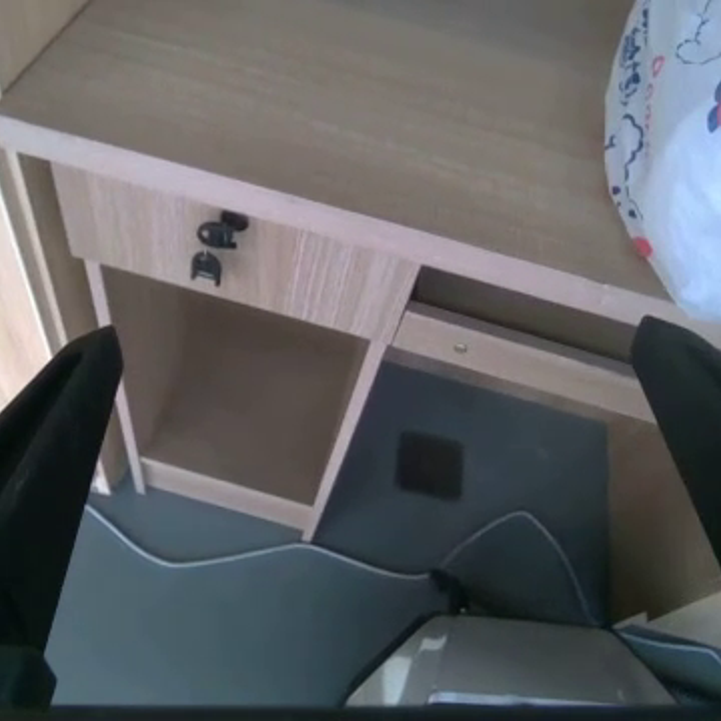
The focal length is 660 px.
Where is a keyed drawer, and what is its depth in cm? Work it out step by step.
Pixel: (297, 273)
Opposite edges: (62, 208), (403, 303)
Size in the image = sqrt((403 - 62)^2 + (303 - 208)^2) = 354 px
Real size ≈ 28.8 cm
Distance from the camera = focal length * real size / size in the image = 660 * 28.8 / 354 = 53.7 cm
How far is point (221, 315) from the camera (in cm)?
110.4
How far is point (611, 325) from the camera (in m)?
0.530
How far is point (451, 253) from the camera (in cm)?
45.5
